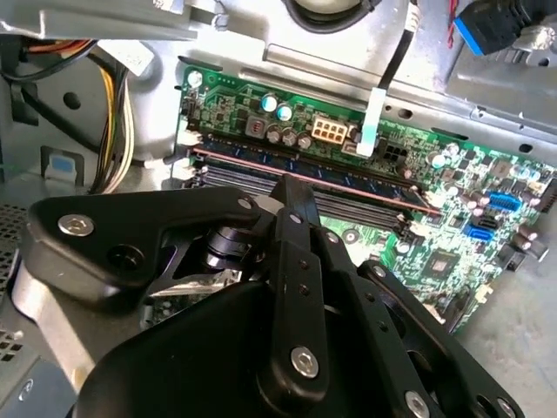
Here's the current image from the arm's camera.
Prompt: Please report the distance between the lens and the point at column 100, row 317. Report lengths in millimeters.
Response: Around 65 millimeters

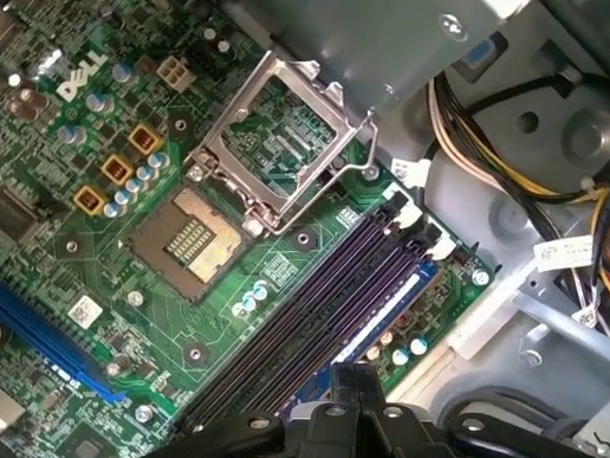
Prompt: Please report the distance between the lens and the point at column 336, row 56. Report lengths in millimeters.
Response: Around 160 millimeters

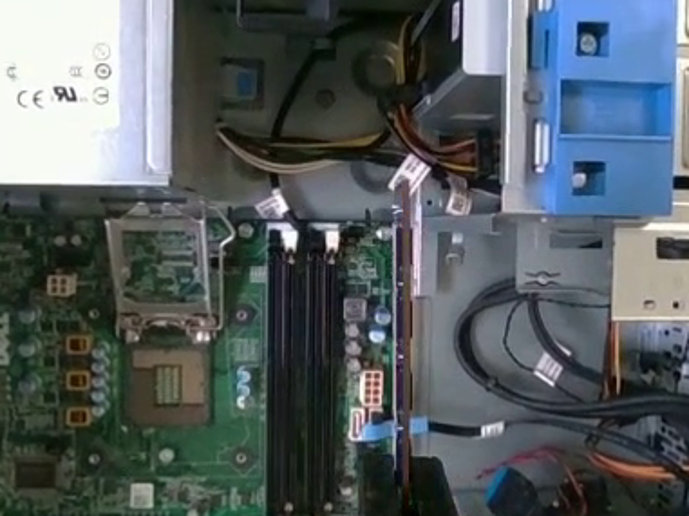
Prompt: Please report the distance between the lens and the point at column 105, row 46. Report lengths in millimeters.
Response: Around 221 millimeters

